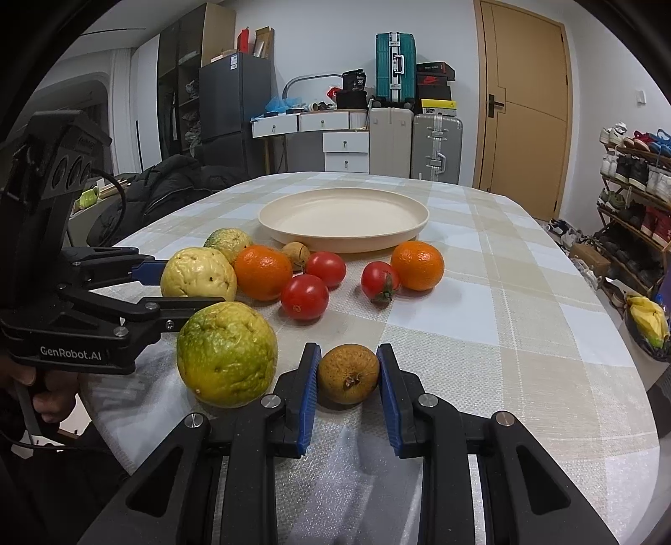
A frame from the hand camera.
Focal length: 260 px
Looking at the brown fruit at (348, 372) and the empty plate at (344, 218), what sits nearer the lens is the brown fruit.
Of the table at (503, 336) and the point at (321, 467), the shallower in depth is the point at (321, 467).
Of the point at (147, 295) and the point at (218, 128), the one farther from the camera is the point at (218, 128).
Looking through the camera, the point at (558, 197) is about 208.1 cm away.
A straight line from the table at (503, 336) to the point at (558, 197) would be 321.8 cm long.
In this image, the point at (320, 75) is behind the point at (133, 339) by roughly 197.7 cm.
Relative to the camera, the point at (491, 154) sits at a depth of 212.5 cm.
